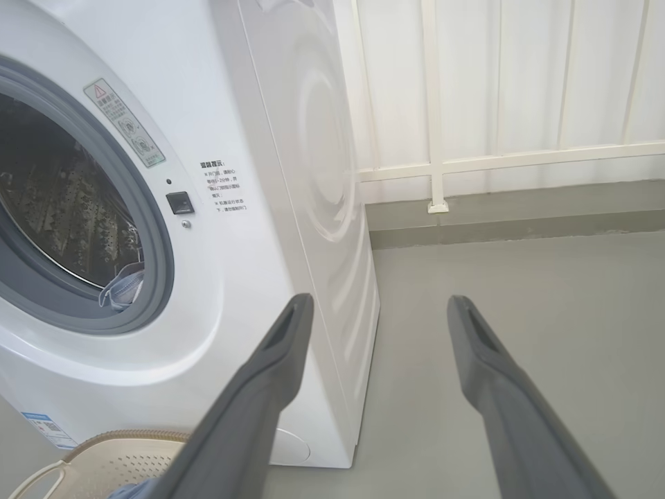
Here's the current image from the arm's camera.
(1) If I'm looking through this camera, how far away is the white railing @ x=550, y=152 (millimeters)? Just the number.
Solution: 913
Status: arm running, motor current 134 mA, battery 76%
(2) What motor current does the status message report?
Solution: 134 mA
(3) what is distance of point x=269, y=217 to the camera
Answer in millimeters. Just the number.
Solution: 311
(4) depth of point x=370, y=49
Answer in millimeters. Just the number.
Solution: 932
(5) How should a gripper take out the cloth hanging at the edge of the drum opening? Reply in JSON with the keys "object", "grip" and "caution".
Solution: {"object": "cloth at the drum opening", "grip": "pinch a loose fold gently and pull it out slowly", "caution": "avoid snagging it or scraping the door seal"}
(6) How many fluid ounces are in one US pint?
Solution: 16 fluid ounces
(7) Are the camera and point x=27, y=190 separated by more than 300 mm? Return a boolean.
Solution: true
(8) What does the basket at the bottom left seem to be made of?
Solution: It seems to be made of plastic.
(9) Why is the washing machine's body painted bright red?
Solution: The washing machine's body is white, not red.
